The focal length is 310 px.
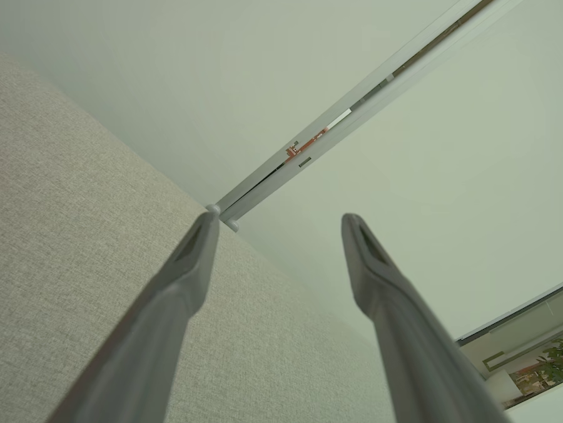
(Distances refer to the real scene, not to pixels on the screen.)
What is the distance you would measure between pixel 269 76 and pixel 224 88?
0.096 metres

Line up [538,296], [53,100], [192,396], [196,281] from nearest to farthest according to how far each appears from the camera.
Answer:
[196,281] → [192,396] → [53,100] → [538,296]

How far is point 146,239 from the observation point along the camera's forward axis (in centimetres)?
30.3

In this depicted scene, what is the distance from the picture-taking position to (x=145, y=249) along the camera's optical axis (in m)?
0.294

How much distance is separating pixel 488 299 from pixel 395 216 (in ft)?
1.824

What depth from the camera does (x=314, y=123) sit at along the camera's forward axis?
69.1 centimetres

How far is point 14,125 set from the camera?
25.7 centimetres

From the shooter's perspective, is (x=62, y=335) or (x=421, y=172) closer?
(x=62, y=335)

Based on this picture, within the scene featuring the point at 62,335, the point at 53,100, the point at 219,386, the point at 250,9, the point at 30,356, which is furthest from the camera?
the point at 250,9

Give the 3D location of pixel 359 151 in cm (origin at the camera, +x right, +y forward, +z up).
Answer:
(18.7, 74.0, 14.5)

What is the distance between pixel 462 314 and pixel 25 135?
1305mm

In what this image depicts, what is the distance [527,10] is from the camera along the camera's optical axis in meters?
0.622

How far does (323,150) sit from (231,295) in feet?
1.540

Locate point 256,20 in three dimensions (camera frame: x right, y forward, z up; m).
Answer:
(-0.047, 0.569, 0.364)

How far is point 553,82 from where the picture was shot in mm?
707

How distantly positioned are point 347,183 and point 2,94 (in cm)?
67.3

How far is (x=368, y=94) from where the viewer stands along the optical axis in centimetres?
67.7

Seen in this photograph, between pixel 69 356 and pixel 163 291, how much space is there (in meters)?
0.172

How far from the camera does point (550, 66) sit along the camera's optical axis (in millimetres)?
687

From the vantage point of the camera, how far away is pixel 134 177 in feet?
1.169

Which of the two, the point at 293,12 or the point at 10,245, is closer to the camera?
the point at 10,245

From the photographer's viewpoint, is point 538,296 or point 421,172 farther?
point 538,296

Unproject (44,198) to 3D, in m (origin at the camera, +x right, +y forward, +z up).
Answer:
(-0.193, 0.237, 0.010)
